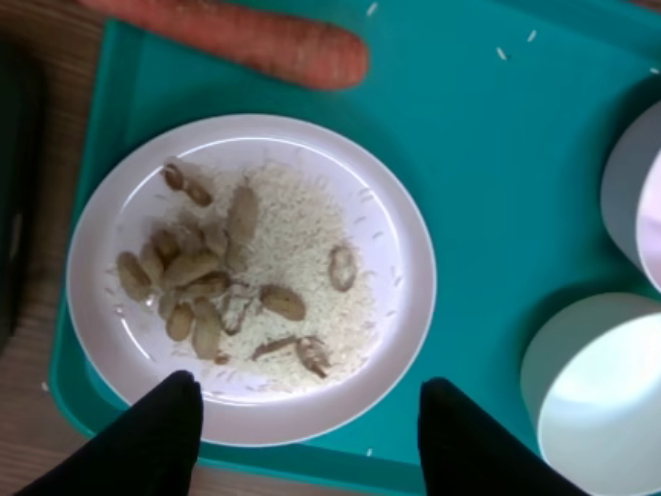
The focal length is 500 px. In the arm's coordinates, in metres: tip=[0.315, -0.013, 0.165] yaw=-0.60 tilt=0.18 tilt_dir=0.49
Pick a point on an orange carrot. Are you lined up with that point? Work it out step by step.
Orange carrot: pixel (308, 52)
Spot straight below the gripper: (283, 195)
Offset right in the picture ~ 0.011 m
Offset up in the picture ~ 0.067 m
Picture right, in the arm's axes = (cos(yaw), sin(yaw)) = (cos(-0.60), sin(-0.60)) = (0.825, -0.565)
Picture up, in the arm's axes = (-sin(yaw), cos(yaw)) = (0.565, 0.825)
Move = offset right * picture right + offset up * picture up = 0.011 * (0.825, -0.565) + 0.067 * (0.565, 0.825) = (0.047, 0.049) m
Target = tip + move = (0.315, -0.013) + (0.047, 0.049) = (0.362, 0.036) m
Distance to move = sqrt(0.047**2 + 0.049**2) = 0.068 m
Lined up (within 0.02 m)? 0.068 >= 0.02, so no
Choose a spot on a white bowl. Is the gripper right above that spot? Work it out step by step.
White bowl: pixel (638, 366)
Spot straight below the gripper: (283, 195)
Offset right in the picture ~ 0.220 m
Offset up in the picture ~ -0.112 m
Picture right, in the arm's axes = (cos(yaw), sin(yaw)) = (cos(-0.60), sin(-0.60)) = (0.825, -0.565)
Picture up, in the arm's axes = (-sin(yaw), cos(yaw)) = (0.565, 0.825)
Move = offset right * picture right + offset up * picture up = 0.220 * (0.825, -0.565) + (-0.112) * (0.565, 0.825) = (0.118, -0.217) m
Target = tip + move = (0.315, -0.013) + (0.118, -0.217) = (0.433, -0.230) m
Distance to move = sqrt(0.118**2 + (-0.217)**2) = 0.247 m
Lined up (within 0.02 m)? 0.247 >= 0.02, so no
